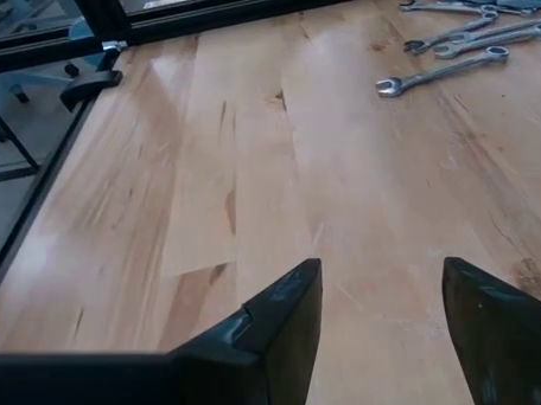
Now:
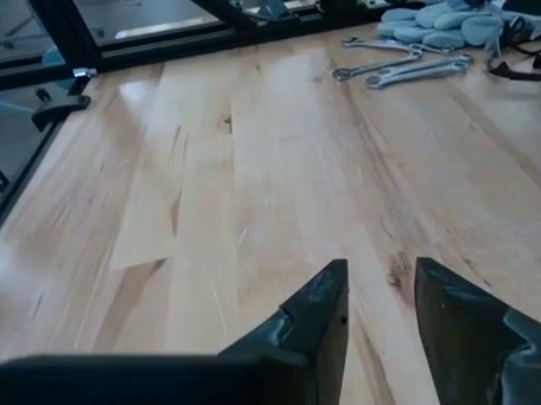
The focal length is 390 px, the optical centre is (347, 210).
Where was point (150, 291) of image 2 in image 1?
[212, 307]
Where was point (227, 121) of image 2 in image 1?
[278, 97]
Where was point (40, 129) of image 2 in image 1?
[70, 109]
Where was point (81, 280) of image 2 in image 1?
[127, 289]
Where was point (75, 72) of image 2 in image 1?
[104, 46]
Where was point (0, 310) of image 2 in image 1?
[36, 327]
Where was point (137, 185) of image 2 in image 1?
[183, 172]
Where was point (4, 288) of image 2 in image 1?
[39, 298]
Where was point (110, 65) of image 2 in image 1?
[142, 37]
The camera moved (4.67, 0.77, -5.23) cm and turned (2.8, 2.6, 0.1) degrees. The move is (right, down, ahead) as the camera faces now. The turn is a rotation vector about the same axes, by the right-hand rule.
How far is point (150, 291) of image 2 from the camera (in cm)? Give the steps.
Match in image 1: (212, 307)
Lens distortion: small
Corrected for the turn = (212, 307) rotated by (-2.8, -2.6, -0.1) degrees = (190, 330)
Shift in x = 190 - 150 = 40 px
Pixels from centre = 190 - 347 = -157 px
Depth = (focal length * move right - pixels from centre * move ahead) / shift = (390 * 4.67 - (-157) * (-5.23)) / 40 = (1821.3 - 821.11) / 40 = 1000.19 / 40 = 25.0 cm
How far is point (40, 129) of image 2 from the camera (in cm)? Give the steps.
Match in image 1: (70, 109)
Lens distortion: small
Corrected for the turn = (70, 109) rotated by (-2.8, -2.6, -0.1) degrees = (46, 127)
Shift in x = 46 - 40 = 6 px, too small to triangulate
Depth ~ 44.3 cm
